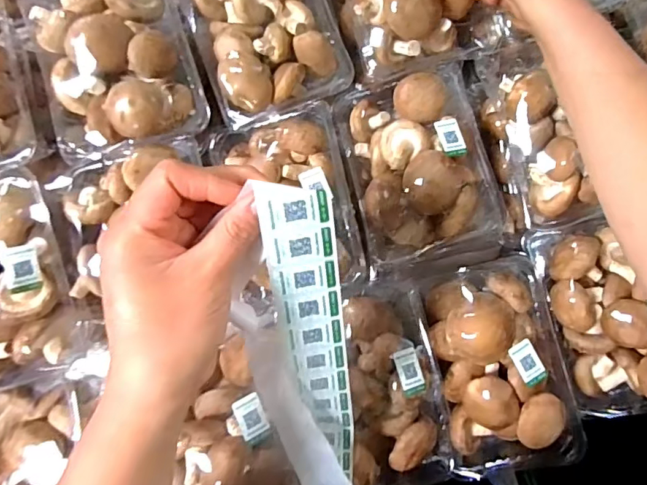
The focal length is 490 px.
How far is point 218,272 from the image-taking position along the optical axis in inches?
10.40

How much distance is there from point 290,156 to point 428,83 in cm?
14.3

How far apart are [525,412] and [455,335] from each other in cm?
8.5

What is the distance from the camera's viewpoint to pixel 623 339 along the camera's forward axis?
15.52 inches

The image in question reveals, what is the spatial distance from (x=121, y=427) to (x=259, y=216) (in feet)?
0.386

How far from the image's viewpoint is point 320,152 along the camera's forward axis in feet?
1.423

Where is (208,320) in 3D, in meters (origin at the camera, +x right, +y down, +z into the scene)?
(-0.056, 0.037, 0.267)

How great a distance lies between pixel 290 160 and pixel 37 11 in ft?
0.785

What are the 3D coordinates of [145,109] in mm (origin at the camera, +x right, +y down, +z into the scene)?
(-144, -112, 423)

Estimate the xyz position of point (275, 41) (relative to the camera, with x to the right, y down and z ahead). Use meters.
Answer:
(-0.041, -0.176, 0.420)

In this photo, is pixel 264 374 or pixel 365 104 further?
pixel 365 104

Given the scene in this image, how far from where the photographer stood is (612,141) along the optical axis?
28.2cm

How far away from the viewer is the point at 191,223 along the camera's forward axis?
0.970 feet

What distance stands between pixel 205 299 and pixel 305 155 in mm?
213

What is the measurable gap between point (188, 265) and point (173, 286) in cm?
1.2

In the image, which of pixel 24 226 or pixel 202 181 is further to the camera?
pixel 24 226

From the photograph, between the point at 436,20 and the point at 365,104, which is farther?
the point at 365,104

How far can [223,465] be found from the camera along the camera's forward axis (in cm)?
41.6

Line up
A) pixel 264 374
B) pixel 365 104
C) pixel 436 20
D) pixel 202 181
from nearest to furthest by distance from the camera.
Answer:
pixel 202 181
pixel 264 374
pixel 436 20
pixel 365 104

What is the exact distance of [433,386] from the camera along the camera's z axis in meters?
0.427

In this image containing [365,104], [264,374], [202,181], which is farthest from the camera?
[365,104]

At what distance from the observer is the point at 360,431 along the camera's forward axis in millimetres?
447

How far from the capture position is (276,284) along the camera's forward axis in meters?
0.298
